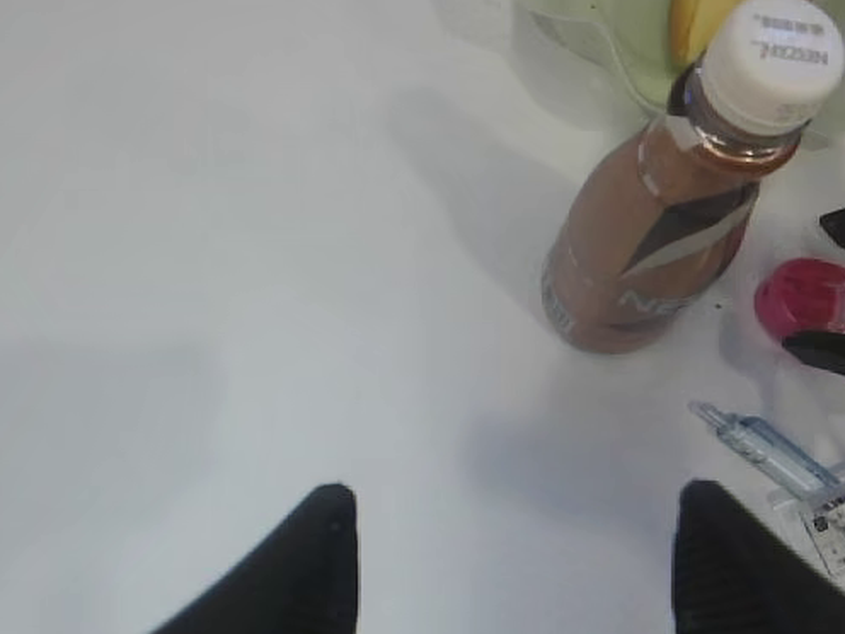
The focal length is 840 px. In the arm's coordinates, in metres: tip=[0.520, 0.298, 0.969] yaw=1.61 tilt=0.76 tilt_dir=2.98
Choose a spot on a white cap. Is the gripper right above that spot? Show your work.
White cap: pixel (776, 58)
Going straight down, the gripper lands at: (405, 606)
Error right in the picture ≈ 0.068 m
Error up in the picture ≈ 0.117 m
Picture right, in the arm's axes = (cos(yaw), sin(yaw)) = (cos(1.61), sin(1.61)) = (-0.039, 0.999)
Picture up, in the arm's axes = (-sin(yaw), cos(yaw)) = (-0.999, -0.039)
Move = error right * picture right + error up * picture up = 0.068 * (-0.039, 0.999) + 0.117 * (-0.999, -0.039) = (-0.120, 0.063) m
Goal = tip + move = (0.520, 0.298) + (-0.120, 0.063) = (0.400, 0.361) m
Distance to move = sqrt((-0.120)^2 + 0.063^2) = 0.136 m
Lined up (within 0.02 m)? 0.136 >= 0.02, so no
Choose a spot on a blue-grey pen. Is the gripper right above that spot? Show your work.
Blue-grey pen: pixel (748, 435)
Going straight down, the gripper lands at: (405, 606)
Error right in the picture ≈ 0.132 m
Error up in the picture ≈ 0.067 m
Picture right, in the arm's axes = (cos(yaw), sin(yaw)) = (cos(1.61), sin(1.61)) = (-0.039, 0.999)
Picture up, in the arm's axes = (-sin(yaw), cos(yaw)) = (-0.999, -0.039)
Move = error right * picture right + error up * picture up = 0.132 * (-0.039, 0.999) + 0.067 * (-0.999, -0.039) = (-0.072, 0.129) m
Goal = tip + move = (0.520, 0.298) + (-0.072, 0.129) = (0.448, 0.427) m
Distance to move = sqrt((-0.072)^2 + 0.129^2) = 0.148 m
Lined up (within 0.02 m)? 0.148 >= 0.02, so no
